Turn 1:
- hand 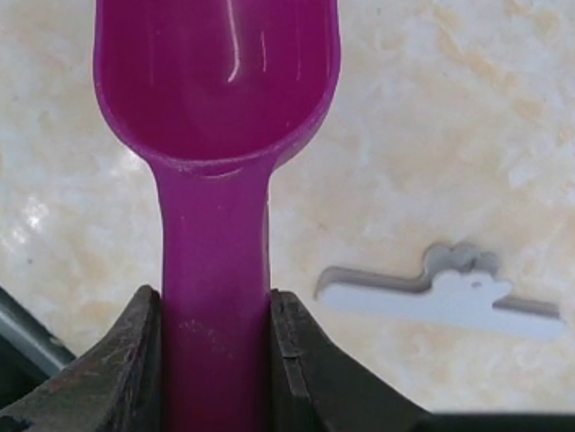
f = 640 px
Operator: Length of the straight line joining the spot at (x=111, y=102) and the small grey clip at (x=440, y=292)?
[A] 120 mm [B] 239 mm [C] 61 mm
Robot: [B] 239 mm
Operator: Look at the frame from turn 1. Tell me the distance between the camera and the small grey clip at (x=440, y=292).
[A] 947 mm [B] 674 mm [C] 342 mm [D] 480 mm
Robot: [C] 342 mm
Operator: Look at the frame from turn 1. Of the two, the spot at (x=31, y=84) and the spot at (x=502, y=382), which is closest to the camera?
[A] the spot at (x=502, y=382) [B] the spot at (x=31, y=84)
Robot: [B] the spot at (x=31, y=84)
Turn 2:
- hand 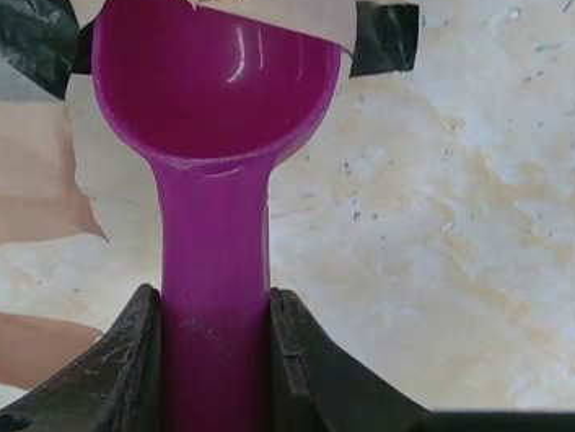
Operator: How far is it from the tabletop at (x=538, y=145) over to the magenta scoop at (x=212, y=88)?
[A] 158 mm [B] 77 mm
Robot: [A] 158 mm
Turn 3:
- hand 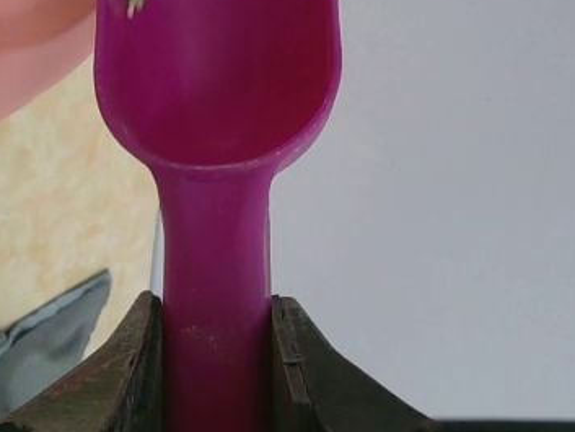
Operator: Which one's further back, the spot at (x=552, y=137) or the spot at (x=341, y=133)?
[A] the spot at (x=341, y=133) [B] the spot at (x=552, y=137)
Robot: [A] the spot at (x=341, y=133)
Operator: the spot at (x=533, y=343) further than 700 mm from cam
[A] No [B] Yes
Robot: [A] No
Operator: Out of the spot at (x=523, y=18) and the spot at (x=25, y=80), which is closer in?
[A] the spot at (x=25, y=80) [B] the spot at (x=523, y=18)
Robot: [A] the spot at (x=25, y=80)
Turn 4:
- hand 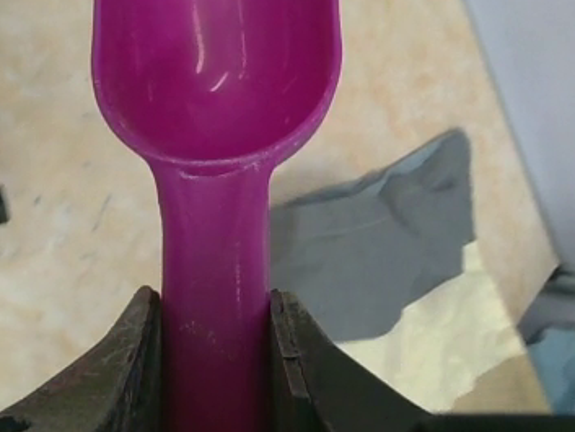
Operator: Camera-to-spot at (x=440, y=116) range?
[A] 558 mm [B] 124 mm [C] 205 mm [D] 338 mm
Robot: [A] 558 mm
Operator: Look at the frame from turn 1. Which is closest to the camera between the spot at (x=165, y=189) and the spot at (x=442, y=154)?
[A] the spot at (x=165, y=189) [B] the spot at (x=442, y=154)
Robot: [A] the spot at (x=165, y=189)
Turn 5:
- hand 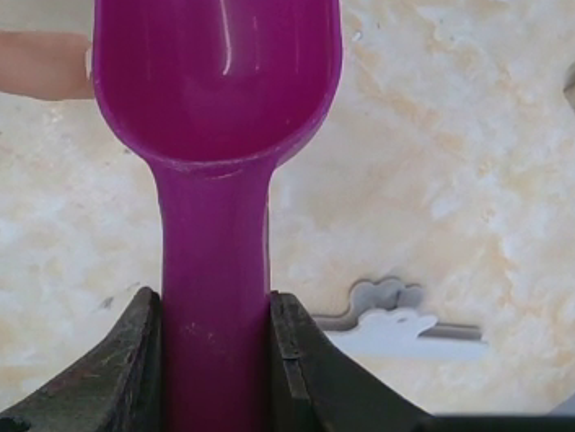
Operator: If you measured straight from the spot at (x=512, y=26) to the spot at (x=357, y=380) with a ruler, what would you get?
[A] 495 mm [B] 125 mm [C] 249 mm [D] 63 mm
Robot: [C] 249 mm
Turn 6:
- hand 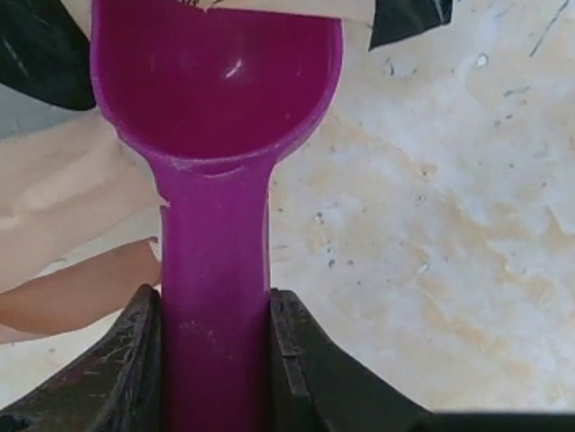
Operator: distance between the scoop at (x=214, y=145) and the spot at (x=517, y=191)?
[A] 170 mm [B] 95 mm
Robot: [A] 170 mm
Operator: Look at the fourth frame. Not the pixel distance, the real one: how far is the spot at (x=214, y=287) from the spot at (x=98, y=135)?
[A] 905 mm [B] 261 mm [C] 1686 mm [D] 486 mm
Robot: [B] 261 mm
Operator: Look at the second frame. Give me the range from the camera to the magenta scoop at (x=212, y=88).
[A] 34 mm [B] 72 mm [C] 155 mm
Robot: [C] 155 mm
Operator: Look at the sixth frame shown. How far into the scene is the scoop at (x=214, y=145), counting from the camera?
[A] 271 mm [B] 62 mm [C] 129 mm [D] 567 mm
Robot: [C] 129 mm
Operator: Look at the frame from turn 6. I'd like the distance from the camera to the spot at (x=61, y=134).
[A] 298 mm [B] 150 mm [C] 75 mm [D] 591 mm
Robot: [B] 150 mm
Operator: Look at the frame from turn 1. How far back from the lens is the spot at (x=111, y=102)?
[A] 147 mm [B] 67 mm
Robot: [A] 147 mm
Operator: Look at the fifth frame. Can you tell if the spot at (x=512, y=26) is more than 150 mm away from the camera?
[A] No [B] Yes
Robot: [B] Yes
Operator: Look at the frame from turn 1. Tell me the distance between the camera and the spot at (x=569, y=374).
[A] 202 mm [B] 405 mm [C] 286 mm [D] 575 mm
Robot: [B] 405 mm
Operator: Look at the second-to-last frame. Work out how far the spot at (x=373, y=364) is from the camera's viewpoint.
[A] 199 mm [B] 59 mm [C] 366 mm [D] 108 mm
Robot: [C] 366 mm
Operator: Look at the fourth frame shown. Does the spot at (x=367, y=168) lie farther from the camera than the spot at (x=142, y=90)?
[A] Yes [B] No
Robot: [A] Yes
